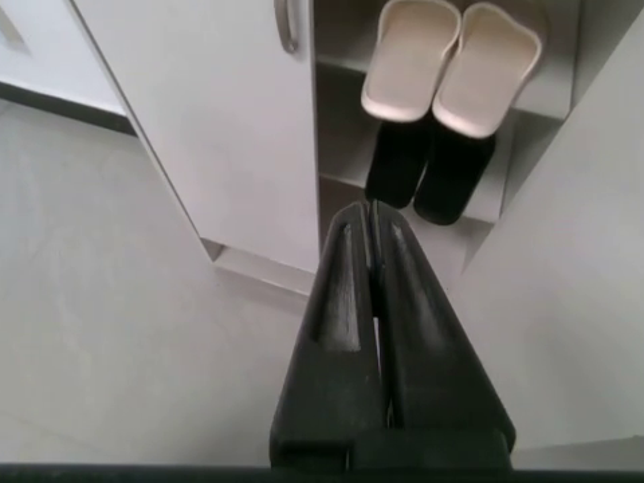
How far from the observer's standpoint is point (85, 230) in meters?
1.150

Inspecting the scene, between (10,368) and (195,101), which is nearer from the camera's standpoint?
(195,101)

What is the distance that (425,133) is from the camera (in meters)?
0.720

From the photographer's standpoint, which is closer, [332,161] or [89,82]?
[332,161]

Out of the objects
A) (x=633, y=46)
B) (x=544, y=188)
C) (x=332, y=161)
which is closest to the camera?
(x=633, y=46)

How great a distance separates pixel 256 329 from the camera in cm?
103.0

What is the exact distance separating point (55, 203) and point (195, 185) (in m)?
0.662

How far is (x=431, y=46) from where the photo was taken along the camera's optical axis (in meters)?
0.491

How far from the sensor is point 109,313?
1057 mm

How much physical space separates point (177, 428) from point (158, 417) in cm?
4.9

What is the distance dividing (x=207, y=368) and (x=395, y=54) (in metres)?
0.792

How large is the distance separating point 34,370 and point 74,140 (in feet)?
2.123

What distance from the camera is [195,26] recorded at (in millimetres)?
448

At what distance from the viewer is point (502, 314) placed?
594 mm

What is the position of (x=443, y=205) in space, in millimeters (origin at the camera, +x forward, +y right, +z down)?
(678, 189, -56)

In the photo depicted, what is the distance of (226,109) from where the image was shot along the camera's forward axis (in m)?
0.550

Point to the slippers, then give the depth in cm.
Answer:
(482, 75), 47.2 cm

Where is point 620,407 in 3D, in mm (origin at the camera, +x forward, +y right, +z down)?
(373, 262, 146)

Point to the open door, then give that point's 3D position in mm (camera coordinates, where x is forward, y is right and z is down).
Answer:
(620,242), at (355, 250, 0)
